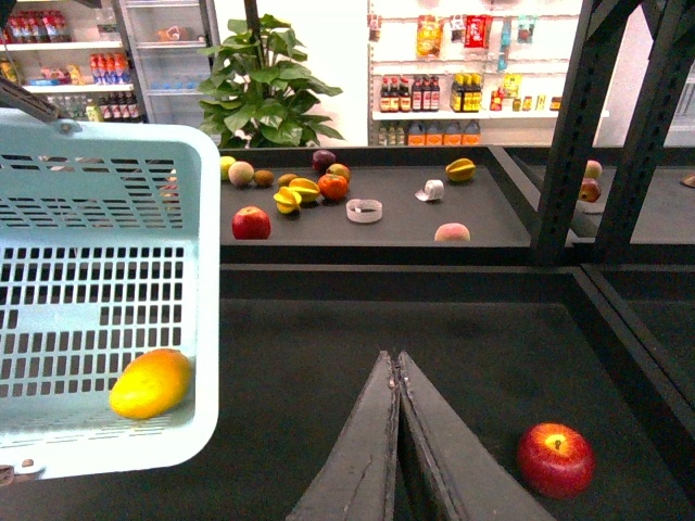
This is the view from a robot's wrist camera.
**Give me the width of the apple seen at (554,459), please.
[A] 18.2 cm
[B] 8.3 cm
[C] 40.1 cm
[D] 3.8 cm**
B

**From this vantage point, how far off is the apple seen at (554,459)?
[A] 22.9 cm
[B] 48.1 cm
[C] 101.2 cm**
B

